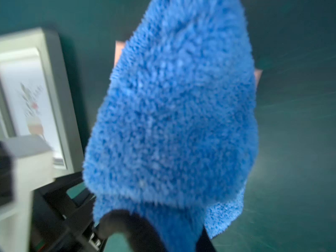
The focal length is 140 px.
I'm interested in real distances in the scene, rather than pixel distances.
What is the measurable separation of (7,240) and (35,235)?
16 millimetres

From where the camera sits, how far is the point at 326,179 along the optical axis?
0.15 m

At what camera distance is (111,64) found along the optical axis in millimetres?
176

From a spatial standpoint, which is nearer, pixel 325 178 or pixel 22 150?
pixel 22 150

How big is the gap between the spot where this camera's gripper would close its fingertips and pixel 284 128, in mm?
144

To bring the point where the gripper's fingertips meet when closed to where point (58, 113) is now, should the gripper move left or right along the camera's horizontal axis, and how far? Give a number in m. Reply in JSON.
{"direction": "left", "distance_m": 0.148}

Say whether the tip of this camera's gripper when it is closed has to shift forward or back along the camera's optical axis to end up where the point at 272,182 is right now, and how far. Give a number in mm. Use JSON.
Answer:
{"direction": "forward", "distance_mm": 71}

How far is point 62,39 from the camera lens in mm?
182

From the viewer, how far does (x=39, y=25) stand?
18.4 cm

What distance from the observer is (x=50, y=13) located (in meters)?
0.18

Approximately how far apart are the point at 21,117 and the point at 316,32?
37.9 cm

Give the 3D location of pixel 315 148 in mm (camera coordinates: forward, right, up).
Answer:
(149, 156, -22)

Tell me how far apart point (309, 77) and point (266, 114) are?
4.7 centimetres

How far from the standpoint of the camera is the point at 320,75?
0.14 meters

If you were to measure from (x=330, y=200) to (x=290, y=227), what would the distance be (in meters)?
0.05

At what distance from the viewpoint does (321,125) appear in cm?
14.3

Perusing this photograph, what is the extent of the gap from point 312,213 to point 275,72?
0.518 ft

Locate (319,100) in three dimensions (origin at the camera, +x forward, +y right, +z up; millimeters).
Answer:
(139, 150, 23)

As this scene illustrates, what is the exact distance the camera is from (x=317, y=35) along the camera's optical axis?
12.9cm

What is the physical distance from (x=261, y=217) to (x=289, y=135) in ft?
0.34

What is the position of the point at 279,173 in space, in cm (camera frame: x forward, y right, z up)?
(16.3, 12.8, -5.1)

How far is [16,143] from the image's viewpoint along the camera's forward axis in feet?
0.28

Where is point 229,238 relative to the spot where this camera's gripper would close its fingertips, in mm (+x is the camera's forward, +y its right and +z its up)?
(102, 85, -96)

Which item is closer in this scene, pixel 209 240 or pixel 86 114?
pixel 209 240

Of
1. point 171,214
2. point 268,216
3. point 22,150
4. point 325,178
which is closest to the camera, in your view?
point 171,214

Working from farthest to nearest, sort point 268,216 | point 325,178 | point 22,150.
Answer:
1. point 268,216
2. point 325,178
3. point 22,150

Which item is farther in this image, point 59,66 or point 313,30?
point 59,66
